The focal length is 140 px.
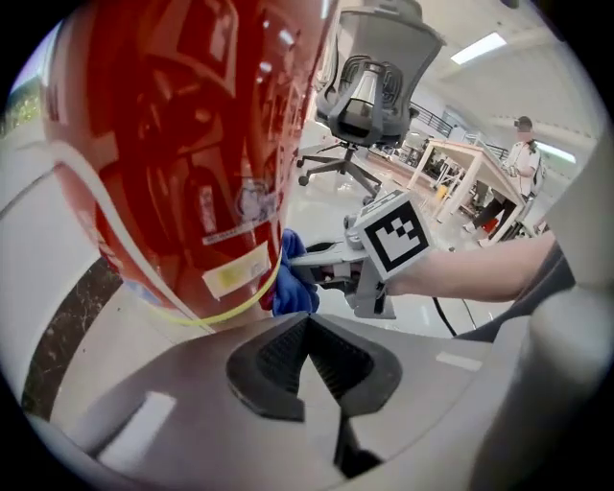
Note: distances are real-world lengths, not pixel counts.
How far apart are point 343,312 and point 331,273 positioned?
18.8cm

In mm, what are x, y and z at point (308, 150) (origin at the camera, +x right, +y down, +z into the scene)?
(35, -1053, 1479)

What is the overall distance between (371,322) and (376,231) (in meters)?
0.278

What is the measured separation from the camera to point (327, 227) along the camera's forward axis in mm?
531

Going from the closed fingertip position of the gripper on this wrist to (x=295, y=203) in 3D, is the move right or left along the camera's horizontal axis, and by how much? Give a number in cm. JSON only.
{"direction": "left", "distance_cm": 5.3}

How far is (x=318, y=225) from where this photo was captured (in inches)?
20.73

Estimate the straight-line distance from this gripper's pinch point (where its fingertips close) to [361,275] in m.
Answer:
0.061

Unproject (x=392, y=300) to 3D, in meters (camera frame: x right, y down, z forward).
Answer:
(0.242, 0.161, 0.349)

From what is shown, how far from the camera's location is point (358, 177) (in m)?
0.810

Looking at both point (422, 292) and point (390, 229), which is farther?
point (422, 292)

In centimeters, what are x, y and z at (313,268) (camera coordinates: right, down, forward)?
(0.9, 3.1, 17.0)

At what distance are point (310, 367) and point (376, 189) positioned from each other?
3.783 ft

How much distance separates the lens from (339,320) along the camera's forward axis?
96 mm

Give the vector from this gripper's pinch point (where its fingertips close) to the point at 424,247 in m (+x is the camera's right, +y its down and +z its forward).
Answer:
(0.109, -0.048, 0.008)

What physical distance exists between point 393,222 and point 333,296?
0.255m

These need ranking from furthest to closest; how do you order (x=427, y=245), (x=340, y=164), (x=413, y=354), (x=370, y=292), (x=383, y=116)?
(x=340, y=164)
(x=383, y=116)
(x=370, y=292)
(x=427, y=245)
(x=413, y=354)

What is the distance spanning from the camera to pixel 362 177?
0.793 m

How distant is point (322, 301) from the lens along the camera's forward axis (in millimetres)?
313

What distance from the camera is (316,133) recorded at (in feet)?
4.981

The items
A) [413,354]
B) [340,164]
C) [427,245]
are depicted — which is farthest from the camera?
[340,164]

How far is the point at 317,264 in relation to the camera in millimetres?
166

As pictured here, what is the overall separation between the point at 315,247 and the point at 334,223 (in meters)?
0.359

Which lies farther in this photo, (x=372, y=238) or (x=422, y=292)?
(x=422, y=292)

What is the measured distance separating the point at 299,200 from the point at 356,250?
53.3cm

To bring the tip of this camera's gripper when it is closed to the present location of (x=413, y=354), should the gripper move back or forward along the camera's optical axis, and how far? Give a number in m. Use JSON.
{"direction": "back", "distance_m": 0.068}

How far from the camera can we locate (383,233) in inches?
4.85

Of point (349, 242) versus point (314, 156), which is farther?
point (314, 156)
